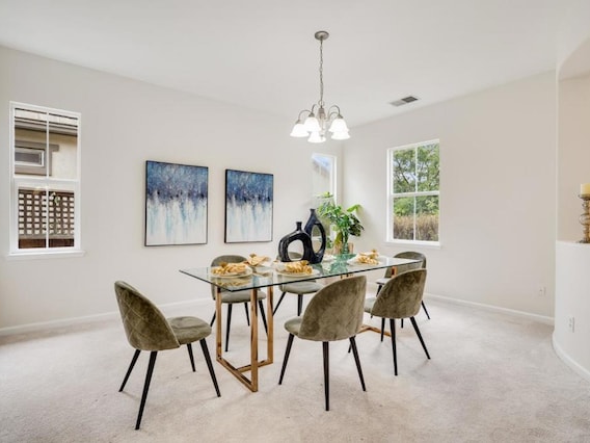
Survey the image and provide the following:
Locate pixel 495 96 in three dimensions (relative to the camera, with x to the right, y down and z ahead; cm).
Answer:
(254, -158, 425)

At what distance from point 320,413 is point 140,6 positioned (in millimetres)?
3222

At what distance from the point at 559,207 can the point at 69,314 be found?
5088mm

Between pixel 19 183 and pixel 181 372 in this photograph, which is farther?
pixel 19 183

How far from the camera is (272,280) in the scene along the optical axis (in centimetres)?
236

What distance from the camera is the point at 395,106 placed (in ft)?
16.3

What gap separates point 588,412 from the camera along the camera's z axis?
2.09 metres

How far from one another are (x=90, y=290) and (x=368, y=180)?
4.36 metres

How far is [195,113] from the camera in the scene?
4.55 meters

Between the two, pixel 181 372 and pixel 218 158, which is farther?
pixel 218 158

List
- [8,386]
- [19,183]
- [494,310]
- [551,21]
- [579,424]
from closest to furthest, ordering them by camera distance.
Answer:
1. [579,424]
2. [8,386]
3. [551,21]
4. [19,183]
5. [494,310]

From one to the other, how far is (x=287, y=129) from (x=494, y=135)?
2.97m

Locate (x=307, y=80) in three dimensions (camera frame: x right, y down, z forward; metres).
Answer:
(0.16, -1.69, 4.04)

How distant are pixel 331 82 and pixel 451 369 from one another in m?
3.29

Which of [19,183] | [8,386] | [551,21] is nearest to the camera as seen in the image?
[8,386]

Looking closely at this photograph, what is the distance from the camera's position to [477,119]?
4.43 m

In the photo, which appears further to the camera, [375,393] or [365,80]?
[365,80]

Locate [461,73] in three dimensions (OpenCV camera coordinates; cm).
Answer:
(191, -170, 386)

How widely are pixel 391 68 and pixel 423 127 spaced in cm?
162

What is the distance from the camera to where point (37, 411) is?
2.09 metres

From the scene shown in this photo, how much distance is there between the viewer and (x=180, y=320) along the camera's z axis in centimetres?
246

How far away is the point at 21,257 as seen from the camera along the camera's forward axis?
3.41m

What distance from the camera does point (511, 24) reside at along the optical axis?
288 cm
